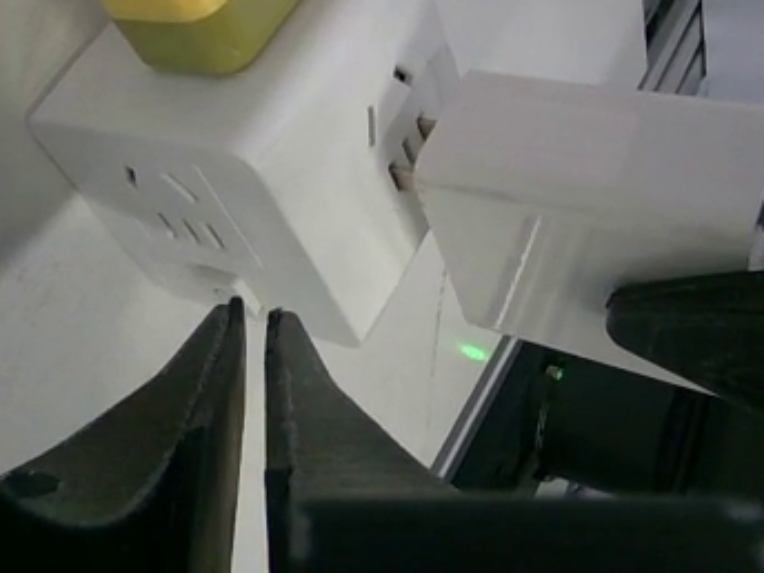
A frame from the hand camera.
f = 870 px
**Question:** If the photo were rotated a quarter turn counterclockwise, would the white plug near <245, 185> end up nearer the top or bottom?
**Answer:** bottom

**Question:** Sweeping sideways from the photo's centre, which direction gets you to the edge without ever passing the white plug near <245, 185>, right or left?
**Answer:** right

